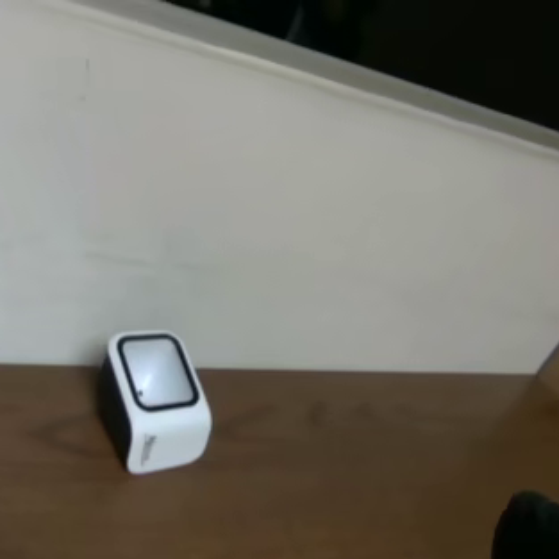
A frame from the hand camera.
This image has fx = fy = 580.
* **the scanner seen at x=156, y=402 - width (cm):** 10.1
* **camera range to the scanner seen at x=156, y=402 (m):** 0.552
